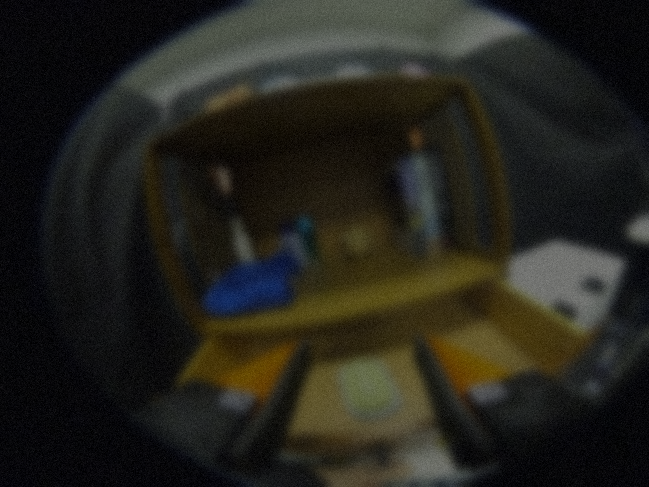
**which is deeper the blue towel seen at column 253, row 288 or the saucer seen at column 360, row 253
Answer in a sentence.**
For the blue towel seen at column 253, row 288 versus the saucer seen at column 360, row 253, the deeper object is the saucer.

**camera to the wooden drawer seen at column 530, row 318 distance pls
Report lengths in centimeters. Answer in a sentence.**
The distance from the camera to the wooden drawer seen at column 530, row 318 comes out to 19.2 cm.

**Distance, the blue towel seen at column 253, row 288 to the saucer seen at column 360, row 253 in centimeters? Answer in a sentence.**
The estimated distance from the saucer seen at column 360, row 253 to the blue towel seen at column 253, row 288 is 30.8 cm.

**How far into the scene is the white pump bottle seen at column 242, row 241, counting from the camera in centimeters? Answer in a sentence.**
In camera coordinates, the white pump bottle seen at column 242, row 241 has a depth of 57.0 cm.

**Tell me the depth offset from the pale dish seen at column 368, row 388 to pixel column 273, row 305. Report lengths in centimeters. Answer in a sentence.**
Along the optical axis, pixel column 273, row 305 is offset behind the pale dish seen at column 368, row 388 by 14.8 cm.

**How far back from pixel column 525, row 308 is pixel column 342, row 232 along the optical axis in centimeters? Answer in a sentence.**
The additional distance from the camera to pixel column 342, row 232, beyond pixel column 525, row 308, is 45.7 cm.

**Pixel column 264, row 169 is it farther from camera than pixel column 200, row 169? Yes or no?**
Yes.

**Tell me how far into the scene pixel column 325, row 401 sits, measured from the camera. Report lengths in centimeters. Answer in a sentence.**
Seen from the camera, pixel column 325, row 401 lies at a depth of 24.8 cm.

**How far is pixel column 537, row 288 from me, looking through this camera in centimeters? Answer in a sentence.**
In this image, the depth of pixel column 537, row 288 is roughly 34.2 cm.

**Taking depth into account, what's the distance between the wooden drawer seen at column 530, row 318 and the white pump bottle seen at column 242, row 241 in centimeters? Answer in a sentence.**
The actual distance between the wooden drawer seen at column 530, row 318 and the white pump bottle seen at column 242, row 241 is close to 64.6 cm.

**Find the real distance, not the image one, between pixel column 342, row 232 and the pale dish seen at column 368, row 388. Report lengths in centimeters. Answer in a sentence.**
Between pixel column 342, row 232 and the pale dish seen at column 368, row 388, the distance is 50.8 cm.

